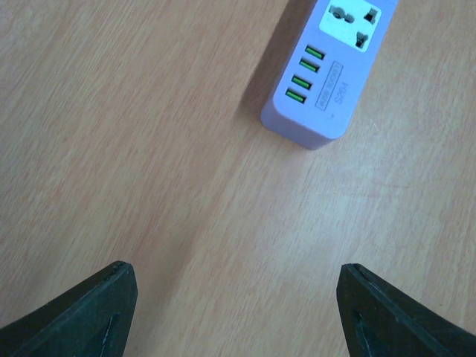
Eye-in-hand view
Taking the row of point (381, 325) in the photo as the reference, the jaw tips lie above it.
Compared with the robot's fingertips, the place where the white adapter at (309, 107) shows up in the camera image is higher.
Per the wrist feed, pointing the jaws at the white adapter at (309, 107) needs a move up.
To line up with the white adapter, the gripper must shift right.
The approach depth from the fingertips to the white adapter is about 10.2cm.
